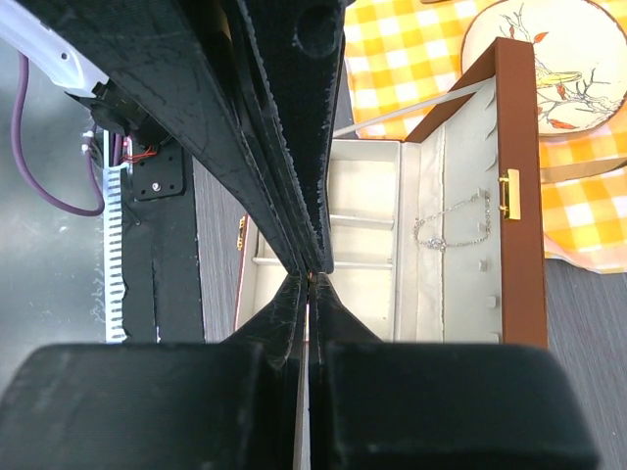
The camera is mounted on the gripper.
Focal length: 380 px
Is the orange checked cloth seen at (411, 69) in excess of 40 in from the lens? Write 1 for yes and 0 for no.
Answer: 0
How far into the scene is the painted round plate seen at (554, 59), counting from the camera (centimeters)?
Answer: 47 cm
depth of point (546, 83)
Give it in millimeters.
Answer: 468 mm
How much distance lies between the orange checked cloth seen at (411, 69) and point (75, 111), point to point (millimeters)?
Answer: 478 mm
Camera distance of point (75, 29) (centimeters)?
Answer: 6 cm
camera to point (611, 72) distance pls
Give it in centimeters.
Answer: 46 cm
